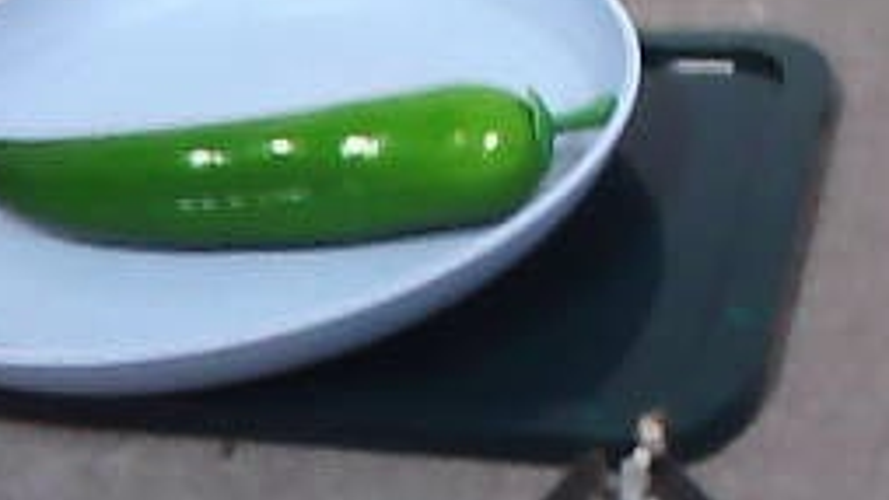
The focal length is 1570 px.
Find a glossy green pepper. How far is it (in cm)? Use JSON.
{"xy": [264, 166], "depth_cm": 34.9}
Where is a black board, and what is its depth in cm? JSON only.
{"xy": [701, 218], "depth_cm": 36.7}
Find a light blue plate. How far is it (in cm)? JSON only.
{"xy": [54, 40], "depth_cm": 43.4}
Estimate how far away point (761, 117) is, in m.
0.40
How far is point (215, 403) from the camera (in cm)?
32.7
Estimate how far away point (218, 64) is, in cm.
43.7
